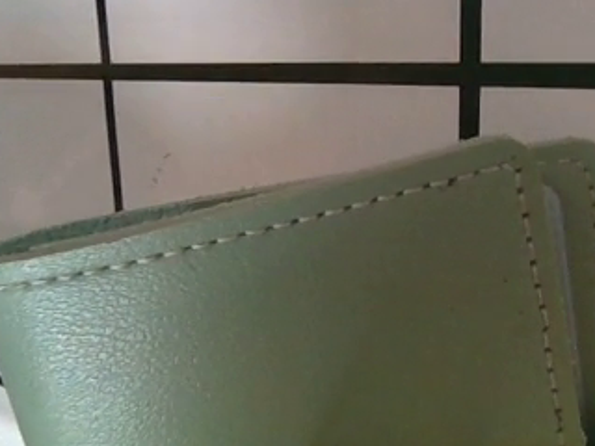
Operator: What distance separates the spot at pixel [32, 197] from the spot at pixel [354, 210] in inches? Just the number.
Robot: 6.0
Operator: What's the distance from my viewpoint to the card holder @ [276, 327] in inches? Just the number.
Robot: 3.5
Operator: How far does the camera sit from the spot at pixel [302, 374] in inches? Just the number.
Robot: 3.5
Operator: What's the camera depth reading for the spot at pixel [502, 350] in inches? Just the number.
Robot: 3.5
